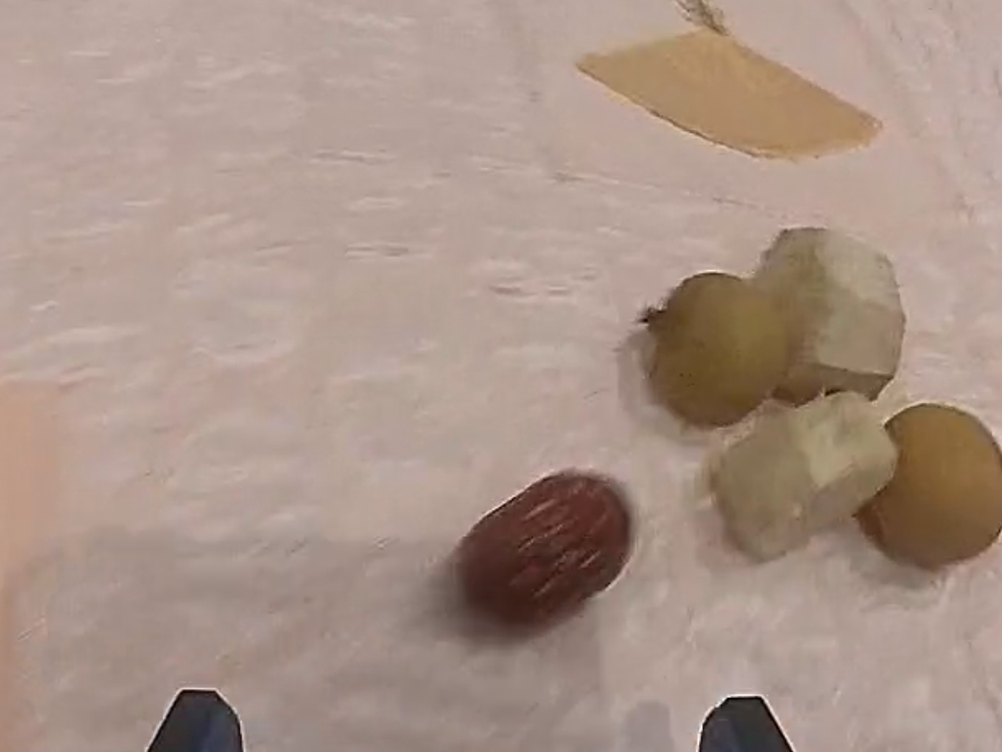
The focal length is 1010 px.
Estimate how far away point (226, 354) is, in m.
0.168
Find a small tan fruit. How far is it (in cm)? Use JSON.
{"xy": [940, 507], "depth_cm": 15.8}
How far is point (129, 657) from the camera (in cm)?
14.2
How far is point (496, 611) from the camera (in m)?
0.147
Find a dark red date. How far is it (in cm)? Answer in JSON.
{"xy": [547, 552], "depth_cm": 14.5}
